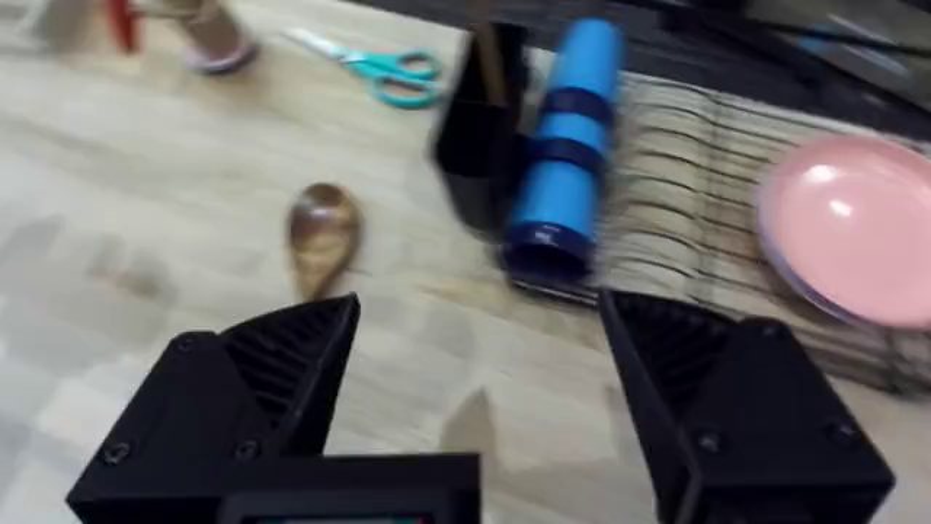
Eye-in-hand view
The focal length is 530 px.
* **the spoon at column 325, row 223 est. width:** 6.6 cm
